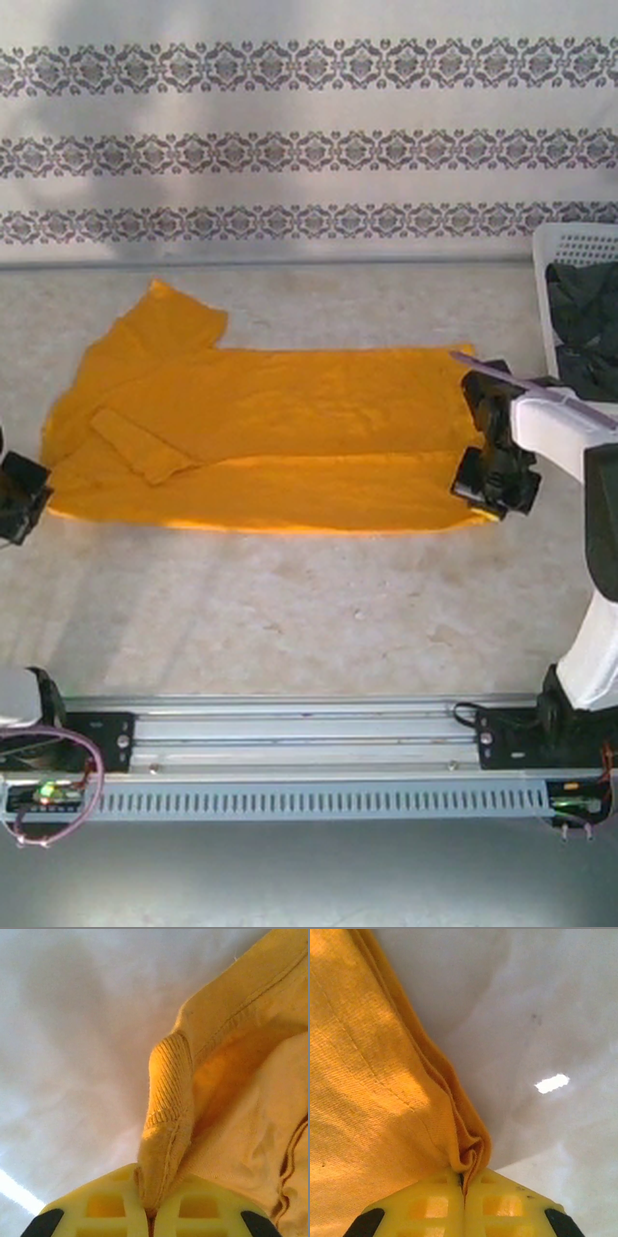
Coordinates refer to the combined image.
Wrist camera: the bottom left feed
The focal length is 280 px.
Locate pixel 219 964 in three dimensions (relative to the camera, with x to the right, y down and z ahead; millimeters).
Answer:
(32, -57, 132)

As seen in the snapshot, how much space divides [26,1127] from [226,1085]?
105 millimetres

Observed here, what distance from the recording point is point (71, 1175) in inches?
5.46

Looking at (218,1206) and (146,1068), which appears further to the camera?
(146,1068)

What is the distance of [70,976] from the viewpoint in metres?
0.11

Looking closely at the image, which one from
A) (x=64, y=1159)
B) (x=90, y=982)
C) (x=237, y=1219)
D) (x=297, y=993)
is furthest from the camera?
(x=297, y=993)

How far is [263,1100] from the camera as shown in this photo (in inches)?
6.48

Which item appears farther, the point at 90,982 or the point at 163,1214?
the point at 90,982

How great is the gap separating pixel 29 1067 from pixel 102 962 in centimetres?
5.3

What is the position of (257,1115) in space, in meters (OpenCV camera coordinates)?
(0.062, 0.019, 0.166)

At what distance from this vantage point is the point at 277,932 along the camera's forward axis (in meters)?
0.14

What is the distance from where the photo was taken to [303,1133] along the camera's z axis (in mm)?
193

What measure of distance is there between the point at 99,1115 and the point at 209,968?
3.49 inches

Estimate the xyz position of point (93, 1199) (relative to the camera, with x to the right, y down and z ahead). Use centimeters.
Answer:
(-1.5, 3.0, 7.0)

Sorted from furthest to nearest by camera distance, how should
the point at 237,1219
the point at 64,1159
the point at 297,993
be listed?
the point at 297,993 → the point at 64,1159 → the point at 237,1219

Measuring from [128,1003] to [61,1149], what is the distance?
0.08 metres

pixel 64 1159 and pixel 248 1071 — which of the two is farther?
pixel 248 1071

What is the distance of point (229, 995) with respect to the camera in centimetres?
13.9

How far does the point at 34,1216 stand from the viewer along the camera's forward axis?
0.452 ft

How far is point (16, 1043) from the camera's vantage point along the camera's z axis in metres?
0.11

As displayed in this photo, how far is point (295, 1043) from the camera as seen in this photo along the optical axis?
16.5cm

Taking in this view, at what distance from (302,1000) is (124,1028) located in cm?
10.8

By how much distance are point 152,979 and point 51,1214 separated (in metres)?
0.10
